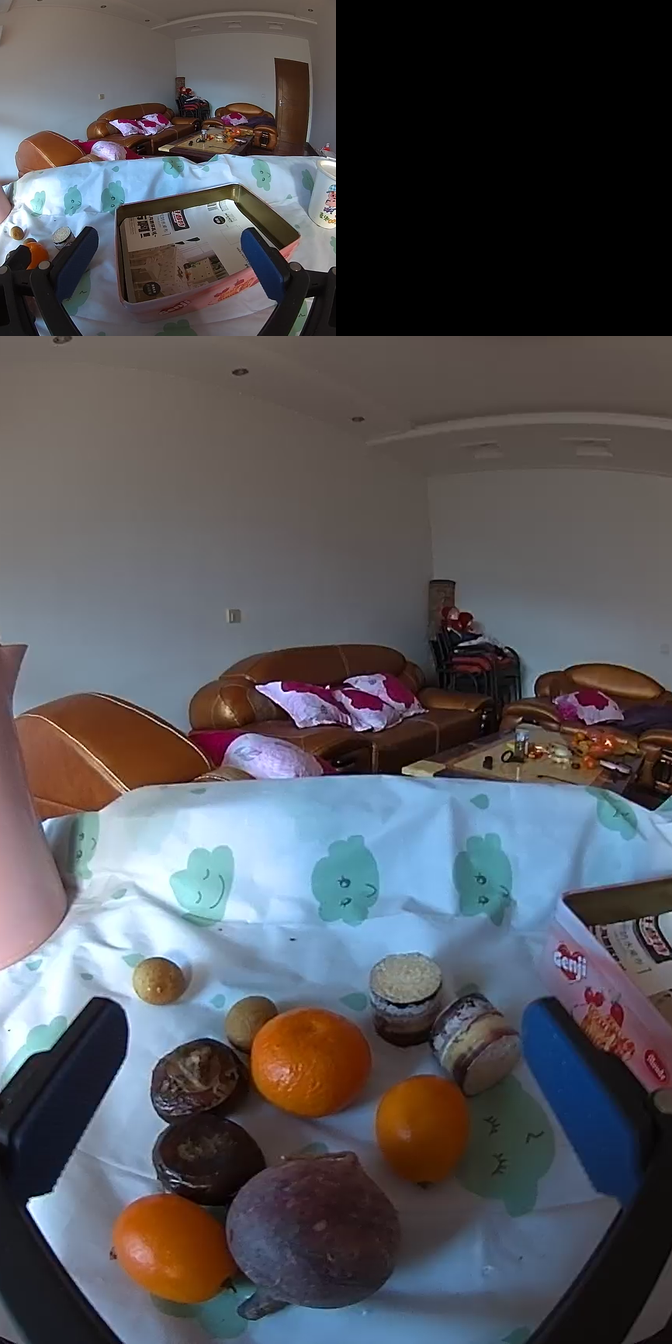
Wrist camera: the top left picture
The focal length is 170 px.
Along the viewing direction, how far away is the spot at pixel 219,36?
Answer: 3332 millimetres
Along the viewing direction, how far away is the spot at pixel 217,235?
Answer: 223 millimetres
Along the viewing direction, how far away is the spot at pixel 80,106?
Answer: 2302 millimetres
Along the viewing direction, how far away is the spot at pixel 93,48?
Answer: 2182 millimetres
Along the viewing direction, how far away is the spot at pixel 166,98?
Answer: 4073 millimetres
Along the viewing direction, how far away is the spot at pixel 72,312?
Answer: 112 millimetres
